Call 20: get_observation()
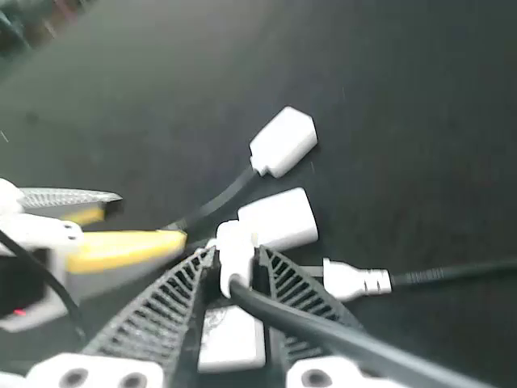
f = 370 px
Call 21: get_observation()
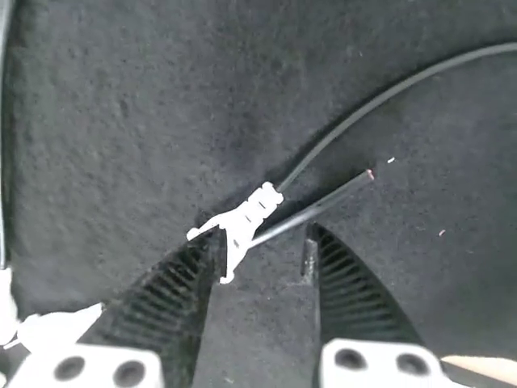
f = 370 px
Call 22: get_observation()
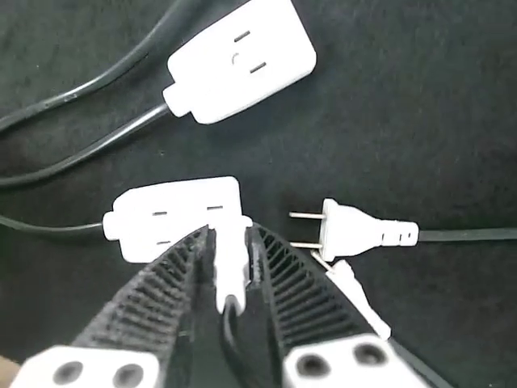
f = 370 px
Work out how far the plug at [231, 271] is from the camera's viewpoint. ~4.7 in
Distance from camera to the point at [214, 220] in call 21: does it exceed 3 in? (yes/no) yes
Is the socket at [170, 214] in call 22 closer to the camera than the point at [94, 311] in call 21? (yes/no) yes
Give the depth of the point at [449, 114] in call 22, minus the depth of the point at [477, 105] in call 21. 1.0 in
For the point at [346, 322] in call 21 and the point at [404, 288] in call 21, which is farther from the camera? the point at [404, 288] in call 21
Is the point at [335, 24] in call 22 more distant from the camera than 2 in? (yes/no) yes
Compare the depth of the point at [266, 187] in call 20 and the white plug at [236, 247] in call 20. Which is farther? the point at [266, 187] in call 20
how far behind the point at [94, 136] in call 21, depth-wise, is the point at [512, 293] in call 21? ~0.8 in
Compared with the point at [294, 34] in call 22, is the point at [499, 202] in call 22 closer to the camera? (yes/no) no
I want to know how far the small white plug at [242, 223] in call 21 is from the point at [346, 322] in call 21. ~2.5 in
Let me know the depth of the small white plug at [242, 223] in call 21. ~5.6 in
